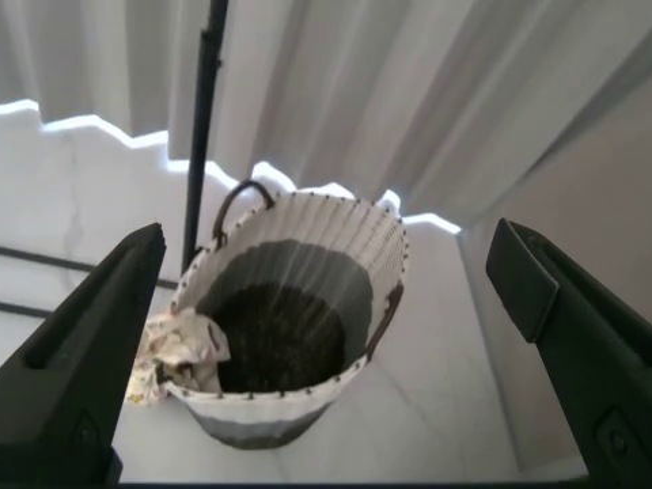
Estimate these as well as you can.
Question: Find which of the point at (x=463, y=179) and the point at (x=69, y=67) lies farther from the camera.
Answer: The point at (x=463, y=179)

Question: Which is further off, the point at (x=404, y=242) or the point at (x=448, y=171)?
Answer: The point at (x=448, y=171)

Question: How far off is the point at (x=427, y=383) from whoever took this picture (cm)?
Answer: 123.6 cm

